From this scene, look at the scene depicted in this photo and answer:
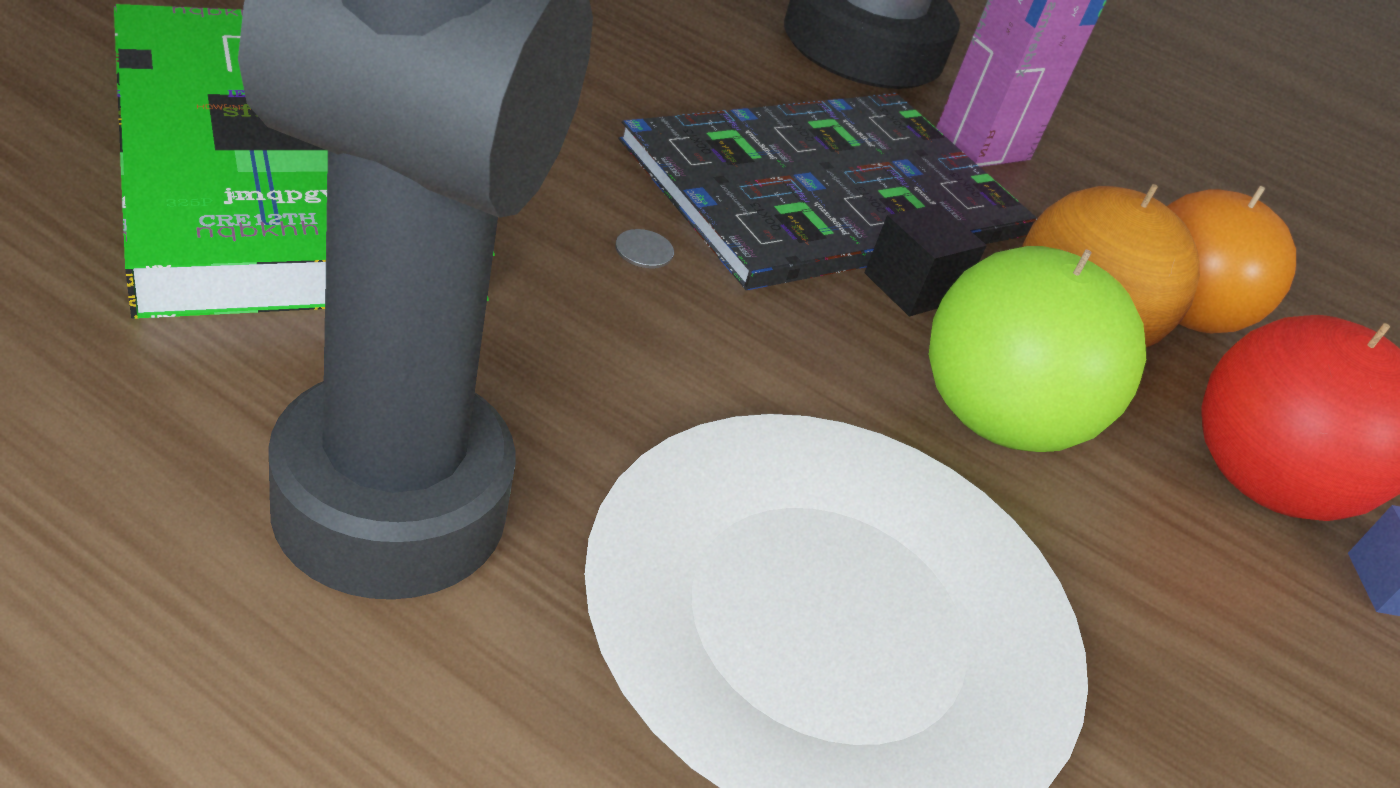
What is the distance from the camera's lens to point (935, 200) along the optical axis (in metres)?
0.59

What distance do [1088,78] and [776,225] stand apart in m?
0.34

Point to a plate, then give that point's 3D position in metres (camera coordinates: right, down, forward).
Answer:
[831,614], at (0.043, 0.072, 0.390)

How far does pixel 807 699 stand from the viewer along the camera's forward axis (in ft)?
1.19

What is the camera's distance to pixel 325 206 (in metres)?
0.46

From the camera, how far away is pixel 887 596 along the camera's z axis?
401mm

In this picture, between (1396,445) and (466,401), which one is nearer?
(466,401)

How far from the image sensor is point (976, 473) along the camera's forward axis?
463 mm

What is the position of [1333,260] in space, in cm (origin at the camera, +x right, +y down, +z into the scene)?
(35.3, -7.4, 66.1)

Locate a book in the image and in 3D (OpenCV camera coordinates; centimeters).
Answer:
(813, 182), at (5.5, -10.3, 57.6)

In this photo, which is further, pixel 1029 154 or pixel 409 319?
pixel 1029 154

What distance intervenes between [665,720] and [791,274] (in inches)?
9.64

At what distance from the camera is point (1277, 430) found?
446mm

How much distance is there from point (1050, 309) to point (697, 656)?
0.18 metres

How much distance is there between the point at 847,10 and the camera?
2.213ft

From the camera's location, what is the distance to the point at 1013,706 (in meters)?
0.37

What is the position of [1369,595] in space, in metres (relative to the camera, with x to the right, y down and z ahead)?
(0.261, 0.078, 0.462)

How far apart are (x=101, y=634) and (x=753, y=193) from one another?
0.34 m

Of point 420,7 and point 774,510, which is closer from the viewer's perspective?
point 420,7
